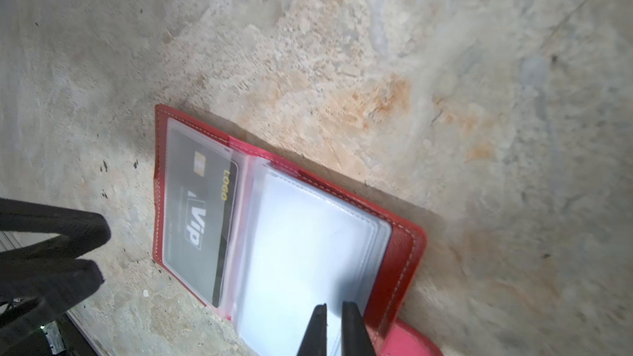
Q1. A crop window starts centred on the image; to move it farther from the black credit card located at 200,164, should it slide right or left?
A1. right

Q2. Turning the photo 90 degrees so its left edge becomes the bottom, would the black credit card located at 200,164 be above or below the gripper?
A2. below

